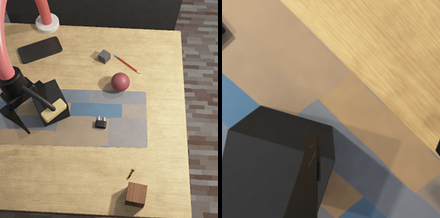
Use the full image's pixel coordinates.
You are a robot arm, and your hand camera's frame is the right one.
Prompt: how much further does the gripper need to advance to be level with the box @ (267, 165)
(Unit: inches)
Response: Approx. 0.9 inches

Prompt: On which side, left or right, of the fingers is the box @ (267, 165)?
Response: Left

